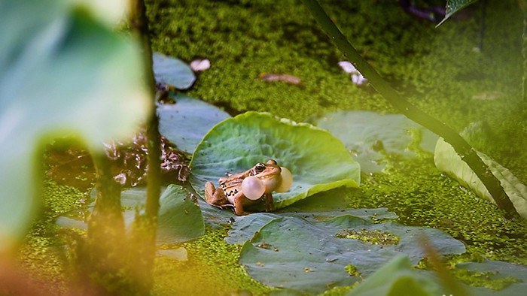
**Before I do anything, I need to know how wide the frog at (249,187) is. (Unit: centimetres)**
3.2 centimetres.

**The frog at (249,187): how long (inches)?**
2.5 inches.

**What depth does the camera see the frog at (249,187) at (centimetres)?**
63.2 centimetres.

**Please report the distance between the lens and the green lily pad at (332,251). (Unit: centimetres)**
56.4 centimetres.

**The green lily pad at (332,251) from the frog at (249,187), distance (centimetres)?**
9.4 centimetres.

